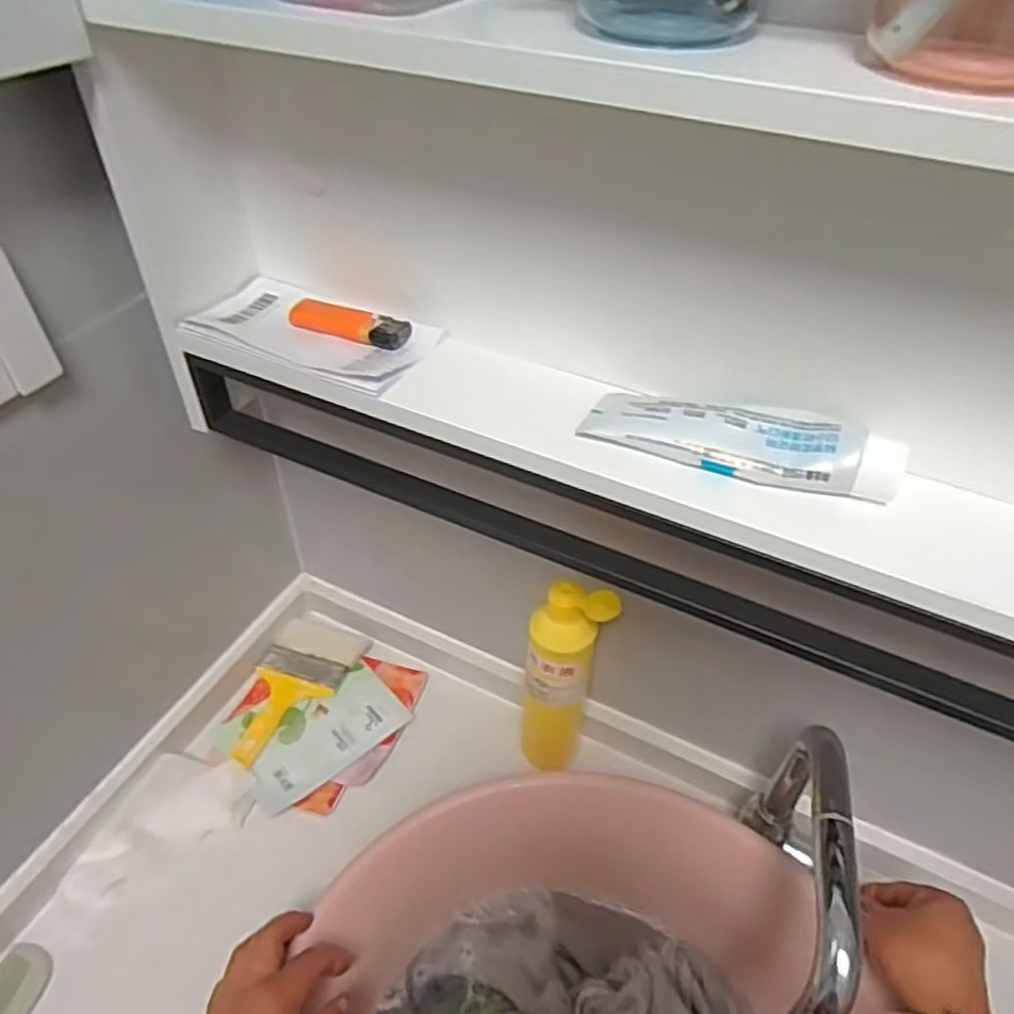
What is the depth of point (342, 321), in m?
0.49
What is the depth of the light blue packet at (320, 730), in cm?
72.8
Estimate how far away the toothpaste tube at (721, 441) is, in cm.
40.5
